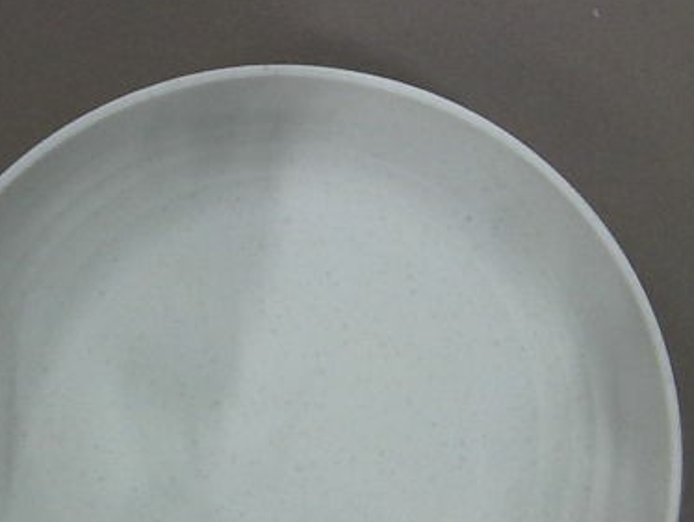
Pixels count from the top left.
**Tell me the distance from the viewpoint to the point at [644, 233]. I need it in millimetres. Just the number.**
253

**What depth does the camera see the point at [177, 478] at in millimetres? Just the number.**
236

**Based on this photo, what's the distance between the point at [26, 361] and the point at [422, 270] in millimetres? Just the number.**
110

